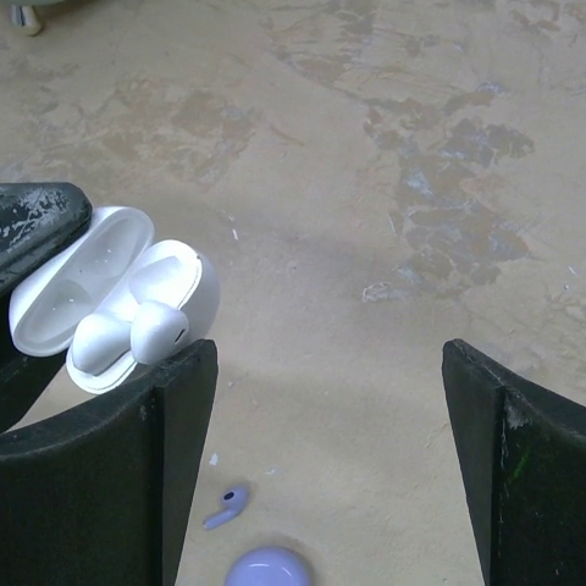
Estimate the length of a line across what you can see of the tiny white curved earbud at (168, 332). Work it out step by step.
True size ≈ 1.5 cm
Endpoints: (131, 332), (188, 332)
Size in the image = 188 - 131 = 57 px
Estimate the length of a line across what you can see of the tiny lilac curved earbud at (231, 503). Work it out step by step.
True size ≈ 3.4 cm
Endpoints: (206, 528), (247, 488)
Size in the image = sqrt((247 - 206)^2 + (528 - 488)^2) = 57 px
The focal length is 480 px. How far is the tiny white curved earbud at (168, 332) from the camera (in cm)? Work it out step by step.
Depth = focal length * true size / size in the image = 480 * 1.5 / 57 = 12.6 cm
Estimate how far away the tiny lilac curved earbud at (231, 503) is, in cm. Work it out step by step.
Depth = focal length * true size / size in the image = 480 * 3.4 / 57 = 28.6 cm
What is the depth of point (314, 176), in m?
0.362
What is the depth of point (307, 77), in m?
0.395
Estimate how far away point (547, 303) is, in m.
0.311
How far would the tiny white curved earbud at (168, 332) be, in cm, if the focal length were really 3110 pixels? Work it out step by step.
Depth = focal length * true size / size in the image = 3110 * 1.5 / 57 = 81.8 cm
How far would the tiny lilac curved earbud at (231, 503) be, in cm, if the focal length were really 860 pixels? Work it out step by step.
Depth = focal length * true size / size in the image = 860 * 3.4 / 57 = 51.3 cm
